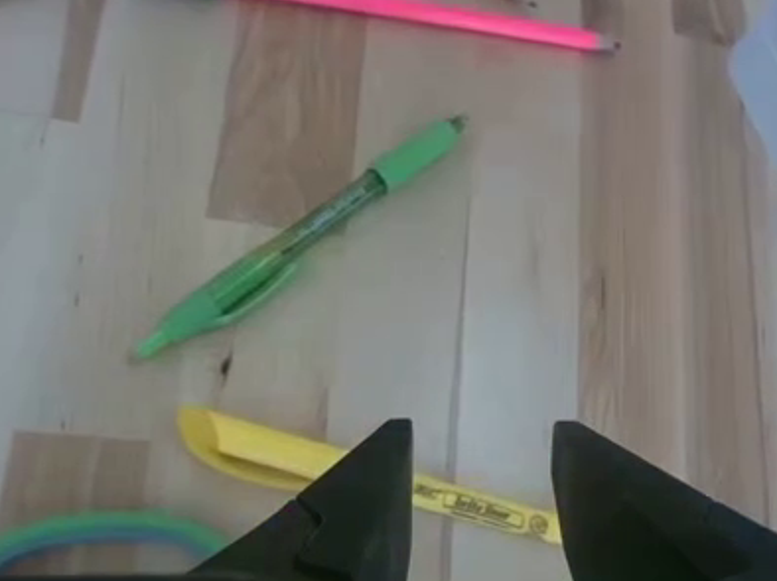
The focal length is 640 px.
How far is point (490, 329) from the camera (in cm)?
22.7
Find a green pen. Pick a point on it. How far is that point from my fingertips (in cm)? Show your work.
Where the fingertips would meet: pixel (485, 445), depth ≈ 10.9 cm
Green pen: pixel (257, 274), depth ≈ 20.4 cm
Forward = object depth − fingertip depth = 20.4 − 10.9 = 9.5 cm
Right of the fingertips ≈ -6.3 cm
Down from the fingertips ≈ -3.8 cm
Total distance = √(forward² + right² + down²) = √(9.5² + (-6.3)² + (-3.8)²) = 12.0 cm
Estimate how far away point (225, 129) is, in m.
0.219
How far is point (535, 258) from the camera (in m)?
0.237
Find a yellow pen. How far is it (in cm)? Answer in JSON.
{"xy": [253, 451], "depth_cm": 19.0}
